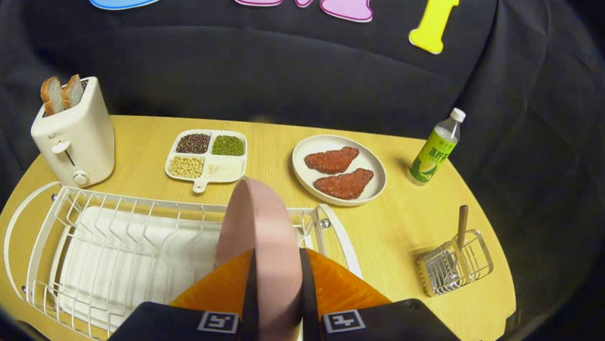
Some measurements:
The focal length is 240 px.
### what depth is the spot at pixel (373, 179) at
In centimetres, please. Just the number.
47.5

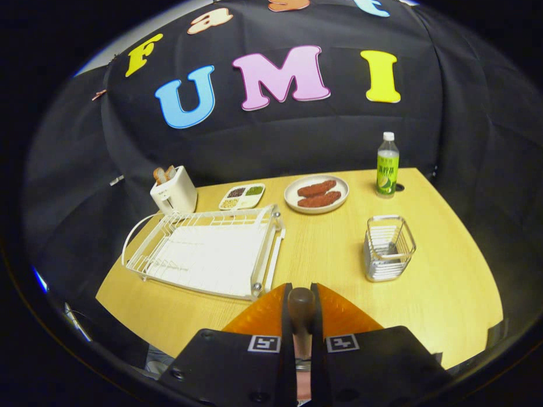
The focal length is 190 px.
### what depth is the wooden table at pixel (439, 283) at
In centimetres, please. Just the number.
22.1

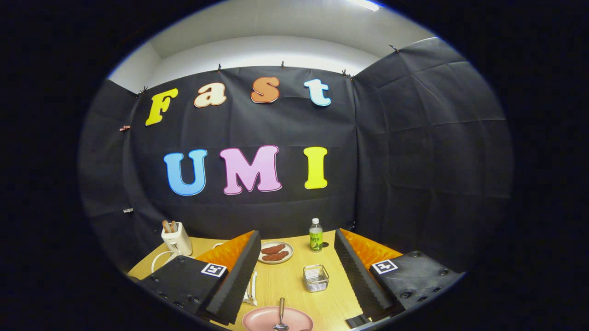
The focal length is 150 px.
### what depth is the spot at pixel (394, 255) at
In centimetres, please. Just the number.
7.4

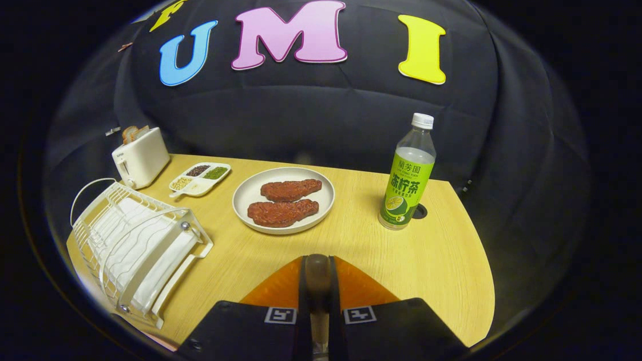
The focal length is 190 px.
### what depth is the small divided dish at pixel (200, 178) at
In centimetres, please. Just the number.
41.2

